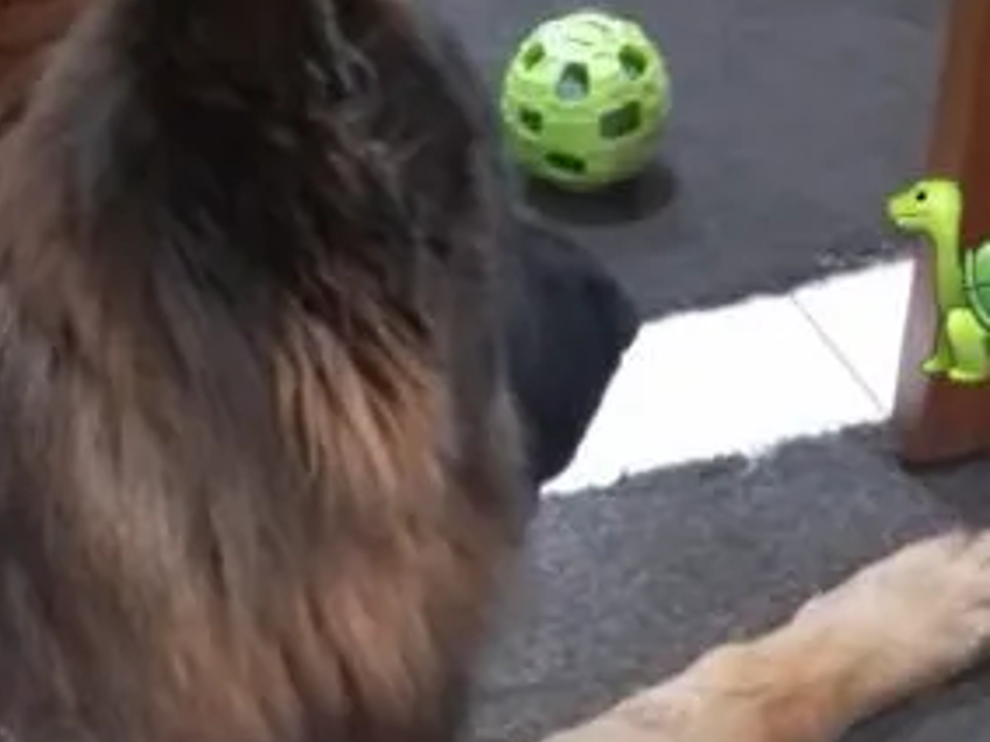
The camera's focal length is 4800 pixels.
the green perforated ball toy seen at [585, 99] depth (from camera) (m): 2.40
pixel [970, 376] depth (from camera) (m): 2.24
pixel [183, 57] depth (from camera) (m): 1.65
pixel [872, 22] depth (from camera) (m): 2.54
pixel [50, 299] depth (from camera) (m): 1.74
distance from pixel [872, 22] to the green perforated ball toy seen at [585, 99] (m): 0.23
